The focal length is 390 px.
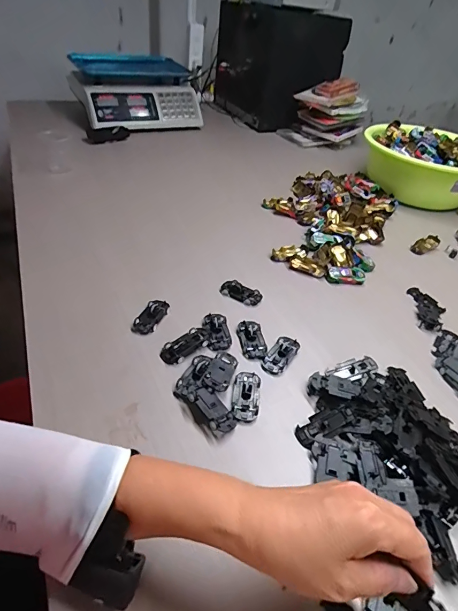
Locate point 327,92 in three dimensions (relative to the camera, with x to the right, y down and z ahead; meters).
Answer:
(0.278, -0.602, 1.091)

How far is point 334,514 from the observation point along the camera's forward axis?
0.802 feet

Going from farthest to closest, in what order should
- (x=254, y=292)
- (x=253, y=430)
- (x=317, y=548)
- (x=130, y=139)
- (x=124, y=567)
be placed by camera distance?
(x=130, y=139)
(x=254, y=292)
(x=253, y=430)
(x=124, y=567)
(x=317, y=548)

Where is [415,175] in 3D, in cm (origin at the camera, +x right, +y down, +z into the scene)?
(41.6, -29.0, 86.1)

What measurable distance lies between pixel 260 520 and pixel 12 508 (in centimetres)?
16.4

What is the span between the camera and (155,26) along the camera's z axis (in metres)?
1.657

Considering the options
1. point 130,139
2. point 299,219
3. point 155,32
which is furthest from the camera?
point 155,32

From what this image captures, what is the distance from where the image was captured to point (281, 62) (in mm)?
1141

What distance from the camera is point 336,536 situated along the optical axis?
238 millimetres

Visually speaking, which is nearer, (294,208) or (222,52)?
(294,208)

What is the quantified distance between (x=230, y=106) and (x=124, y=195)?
1.684 feet

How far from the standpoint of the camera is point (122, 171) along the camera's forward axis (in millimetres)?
1033

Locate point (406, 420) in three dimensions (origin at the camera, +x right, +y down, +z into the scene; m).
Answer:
(0.187, 0.121, 0.406)

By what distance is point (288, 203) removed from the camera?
0.836 m

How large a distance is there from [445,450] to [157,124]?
3.608 feet

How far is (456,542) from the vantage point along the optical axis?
0.350m

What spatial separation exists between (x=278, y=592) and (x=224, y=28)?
1480 mm

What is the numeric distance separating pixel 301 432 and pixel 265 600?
15.5 centimetres

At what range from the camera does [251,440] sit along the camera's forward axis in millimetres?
408

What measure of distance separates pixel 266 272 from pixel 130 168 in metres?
0.609

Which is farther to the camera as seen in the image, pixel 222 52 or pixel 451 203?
pixel 222 52

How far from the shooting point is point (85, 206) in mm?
1096

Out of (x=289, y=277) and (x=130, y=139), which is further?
(x=130, y=139)
